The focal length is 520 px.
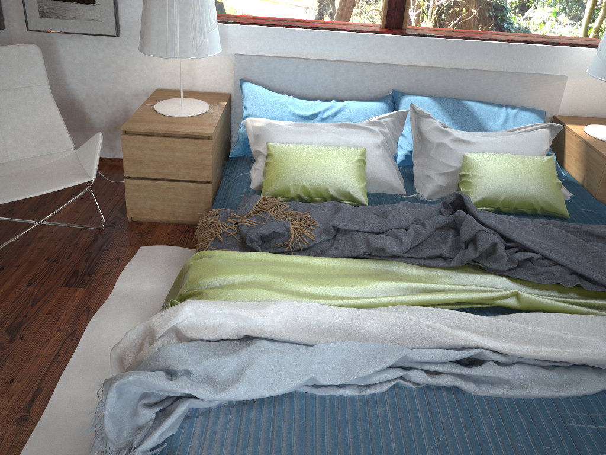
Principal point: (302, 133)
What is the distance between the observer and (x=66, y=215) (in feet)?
8.57

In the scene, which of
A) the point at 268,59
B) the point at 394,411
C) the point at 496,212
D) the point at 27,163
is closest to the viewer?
the point at 394,411

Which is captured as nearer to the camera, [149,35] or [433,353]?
[433,353]

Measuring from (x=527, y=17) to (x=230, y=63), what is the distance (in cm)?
171

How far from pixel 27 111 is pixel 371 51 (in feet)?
5.98

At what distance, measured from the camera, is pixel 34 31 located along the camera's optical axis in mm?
2831

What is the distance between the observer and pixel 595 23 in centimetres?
295

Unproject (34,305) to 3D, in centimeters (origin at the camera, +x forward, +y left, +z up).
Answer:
(201, 105, -67)

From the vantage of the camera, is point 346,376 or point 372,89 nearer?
point 346,376

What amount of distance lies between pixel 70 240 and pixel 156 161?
1.77ft

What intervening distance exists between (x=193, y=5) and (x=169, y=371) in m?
1.60

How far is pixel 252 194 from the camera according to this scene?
2327 mm

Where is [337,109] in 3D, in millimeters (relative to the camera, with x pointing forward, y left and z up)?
(2721, -182, 125)

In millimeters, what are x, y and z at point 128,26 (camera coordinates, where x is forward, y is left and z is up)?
(2855, 963, 589)

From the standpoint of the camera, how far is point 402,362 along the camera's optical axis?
1.41 meters

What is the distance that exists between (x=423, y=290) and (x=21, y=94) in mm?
2136

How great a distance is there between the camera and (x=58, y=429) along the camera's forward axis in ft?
4.98

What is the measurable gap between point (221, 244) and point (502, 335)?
3.31 feet

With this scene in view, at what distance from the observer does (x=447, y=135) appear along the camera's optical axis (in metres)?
2.47

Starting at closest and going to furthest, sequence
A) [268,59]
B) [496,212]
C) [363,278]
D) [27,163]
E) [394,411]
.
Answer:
[394,411] → [363,278] → [496,212] → [27,163] → [268,59]

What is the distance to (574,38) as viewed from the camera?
2986 millimetres

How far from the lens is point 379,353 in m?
1.43
